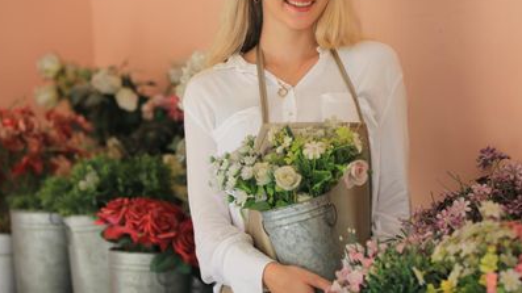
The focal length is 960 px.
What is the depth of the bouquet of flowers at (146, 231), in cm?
250.4
